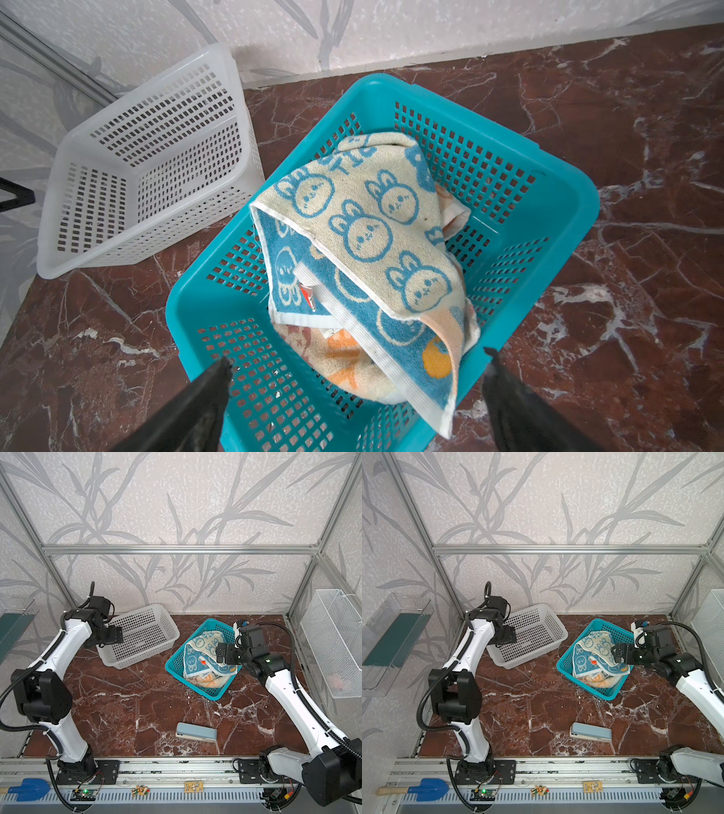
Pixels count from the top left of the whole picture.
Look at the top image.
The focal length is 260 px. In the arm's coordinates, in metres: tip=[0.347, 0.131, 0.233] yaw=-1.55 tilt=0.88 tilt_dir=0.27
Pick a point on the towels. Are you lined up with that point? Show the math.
Towels: at (372, 243)
Going straight down, the gripper lands at: (399, 350)
Error right in the picture ≈ -0.018 m
Error up in the picture ≈ 0.091 m
Picture right, in the arm's axes = (cos(yaw), sin(yaw)) = (cos(-1.55), sin(-1.55)) = (0.021, -1.000)
Picture up, in the arm's axes = (-sin(yaw), cos(yaw)) = (1.000, 0.021)
Move = error right · picture right + error up · picture up = -0.018 · (0.021, -1.000) + 0.091 · (1.000, 0.021) = (0.091, 0.020) m
Goal = tip + move = (0.347, 0.131) + (0.091, 0.020) = (0.438, 0.151) m
Distance to move = √(0.091² + 0.020²) = 0.093 m
Lined up (within 0.02 m)? 0.093 ≥ 0.02, so no
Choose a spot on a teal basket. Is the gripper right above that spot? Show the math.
Teal basket: at (547, 220)
Going straight down, the gripper lands at: (399, 350)
Error right in the picture ≈ 0.141 m
Error up in the picture ≈ 0.101 m
Picture right, in the arm's axes = (cos(yaw), sin(yaw)) = (cos(-1.55), sin(-1.55)) = (0.021, -1.000)
Picture up, in the arm's axes = (-sin(yaw), cos(yaw)) = (1.000, 0.021)
Move = error right · picture right + error up · picture up = 0.141 · (0.021, -1.000) + 0.101 · (1.000, 0.021) = (0.104, -0.139) m
Goal = tip + move = (0.347, 0.131) + (0.104, -0.139) = (0.451, -0.008) m
Distance to move = √(0.104² + (-0.139)²) = 0.174 m
Lined up (within 0.02 m)? 0.174 ≥ 0.02, so no
